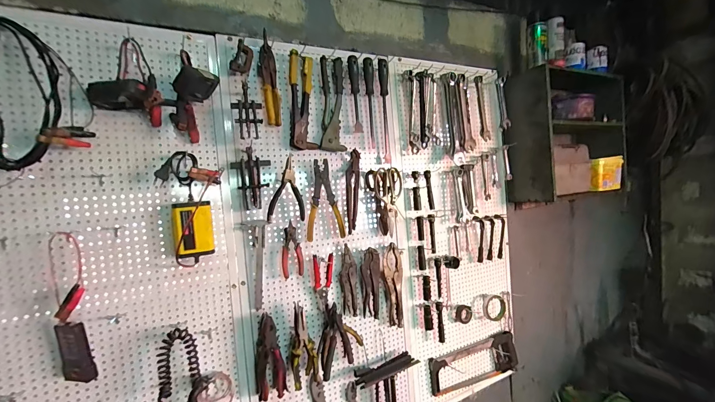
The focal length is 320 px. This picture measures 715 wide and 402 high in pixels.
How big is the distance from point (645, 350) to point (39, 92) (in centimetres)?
234.4

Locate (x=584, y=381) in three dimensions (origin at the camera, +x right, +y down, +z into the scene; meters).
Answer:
(1.120, 0.894, 1.571)

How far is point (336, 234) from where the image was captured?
37.43 inches

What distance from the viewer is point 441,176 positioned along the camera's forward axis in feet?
3.65

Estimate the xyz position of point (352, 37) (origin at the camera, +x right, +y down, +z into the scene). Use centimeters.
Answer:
(-1.7, -50.5, 98.0)

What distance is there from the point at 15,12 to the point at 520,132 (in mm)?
1454

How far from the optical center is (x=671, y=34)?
6.176 ft

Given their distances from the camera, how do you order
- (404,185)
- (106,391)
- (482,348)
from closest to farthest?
1. (106,391)
2. (404,185)
3. (482,348)

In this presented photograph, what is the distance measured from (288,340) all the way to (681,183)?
217.9 cm

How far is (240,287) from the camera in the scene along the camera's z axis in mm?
835

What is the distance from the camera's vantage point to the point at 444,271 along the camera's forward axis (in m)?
1.10

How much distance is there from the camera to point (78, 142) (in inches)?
25.92

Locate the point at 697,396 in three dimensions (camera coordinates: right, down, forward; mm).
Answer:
(1315, 756, 1232)

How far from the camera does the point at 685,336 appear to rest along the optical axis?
1536 millimetres

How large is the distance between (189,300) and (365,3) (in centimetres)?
99.7

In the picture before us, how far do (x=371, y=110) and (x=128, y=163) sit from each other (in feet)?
2.13

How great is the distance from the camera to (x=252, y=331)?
33.22 inches

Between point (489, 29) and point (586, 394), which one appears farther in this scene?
point (586, 394)

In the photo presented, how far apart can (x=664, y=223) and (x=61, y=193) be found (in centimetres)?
262.6

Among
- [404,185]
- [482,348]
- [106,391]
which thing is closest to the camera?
[106,391]

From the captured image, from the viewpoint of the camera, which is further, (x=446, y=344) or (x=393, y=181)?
(x=446, y=344)

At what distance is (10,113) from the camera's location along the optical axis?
2.109 feet
